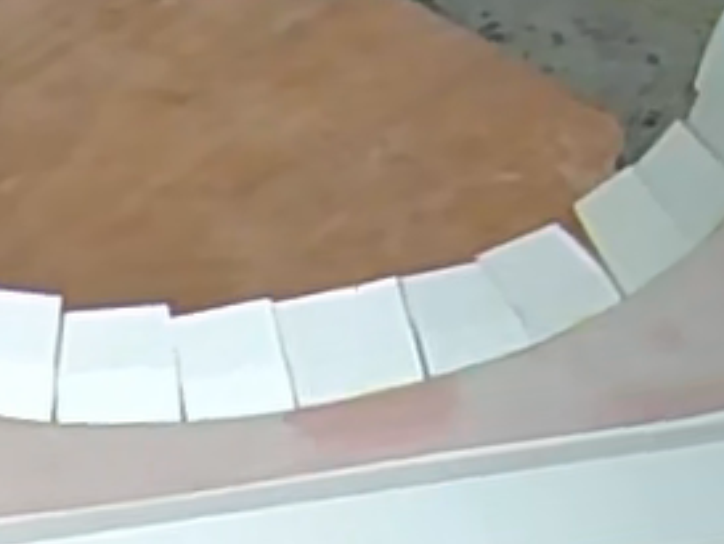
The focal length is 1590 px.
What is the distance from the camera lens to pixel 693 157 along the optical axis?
72.2 centimetres

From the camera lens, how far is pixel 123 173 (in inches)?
37.41

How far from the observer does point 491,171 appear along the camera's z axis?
3.189 ft

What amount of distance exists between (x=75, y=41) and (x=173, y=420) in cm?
47.2

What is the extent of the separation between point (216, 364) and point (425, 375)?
8.4 centimetres

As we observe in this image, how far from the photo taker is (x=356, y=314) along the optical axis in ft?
2.121

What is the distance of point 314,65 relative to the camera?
3.313ft

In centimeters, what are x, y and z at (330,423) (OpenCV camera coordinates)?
(-1.2, 5.8, 62.6)

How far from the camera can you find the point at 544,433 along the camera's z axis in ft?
2.055

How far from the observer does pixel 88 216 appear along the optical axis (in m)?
0.928

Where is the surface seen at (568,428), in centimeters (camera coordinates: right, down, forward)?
(8.2, 6.2, 63.0)

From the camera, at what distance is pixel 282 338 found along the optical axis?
64.3cm

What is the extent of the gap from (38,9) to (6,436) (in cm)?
50.7

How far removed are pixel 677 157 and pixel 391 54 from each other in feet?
1.089

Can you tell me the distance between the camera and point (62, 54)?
40.82 inches

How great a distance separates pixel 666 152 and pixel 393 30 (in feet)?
1.114

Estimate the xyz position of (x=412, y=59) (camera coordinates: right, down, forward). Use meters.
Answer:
(0.032, -0.136, 1.007)
